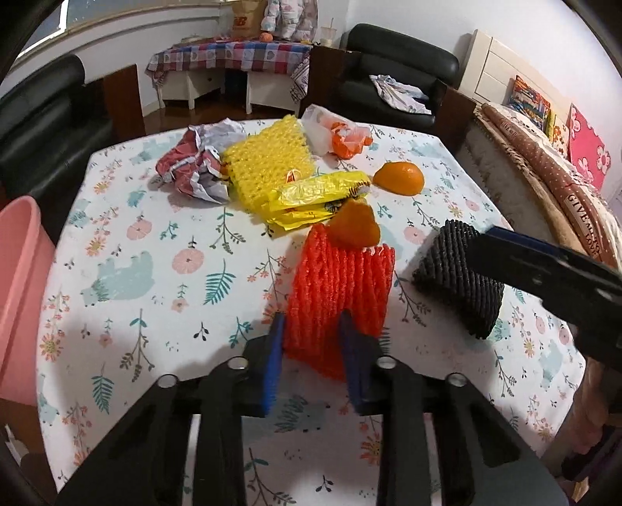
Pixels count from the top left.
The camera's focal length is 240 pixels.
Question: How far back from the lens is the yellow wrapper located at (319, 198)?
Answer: 6.9 in

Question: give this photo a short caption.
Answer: a gripper hovers over a cluttered floral tabletop.

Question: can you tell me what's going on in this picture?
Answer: black gripper jaws are reaching over a round table with a floral cloth, holding wrappers, textured sponge-like pieces and orange items, with black armchairs and a bed around the room.

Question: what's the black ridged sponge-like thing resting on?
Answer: it's resting on the round table with the floral cloth.

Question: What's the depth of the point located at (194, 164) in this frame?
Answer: 6.2 in

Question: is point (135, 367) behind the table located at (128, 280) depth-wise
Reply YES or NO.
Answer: NO

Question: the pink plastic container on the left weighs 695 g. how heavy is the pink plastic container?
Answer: it weighs 695 g.

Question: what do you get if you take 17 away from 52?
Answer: 52 minus 17 is 35.

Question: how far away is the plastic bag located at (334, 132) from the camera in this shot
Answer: 9.0 in

